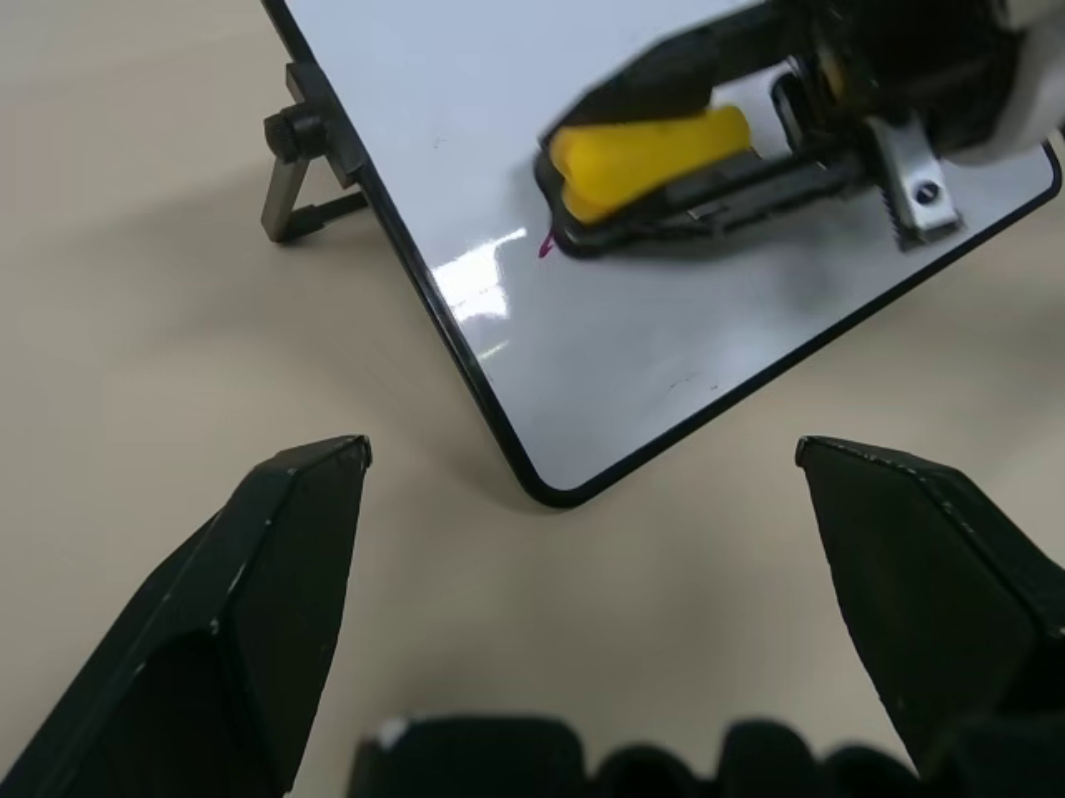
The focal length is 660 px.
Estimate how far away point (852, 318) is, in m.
0.215
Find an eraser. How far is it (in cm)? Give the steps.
Location: (648, 147)
Endpoints: (562, 184), (727, 106)
Size in the image = sqrt((727 - 562)^2 + (184 - 106)^2) = 183 px
True size: about 4.9 cm
Depth = focal length * true size / size in the image = 660 * 4.9 / 183 = 17.7 cm
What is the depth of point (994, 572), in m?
0.064
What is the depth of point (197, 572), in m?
0.063
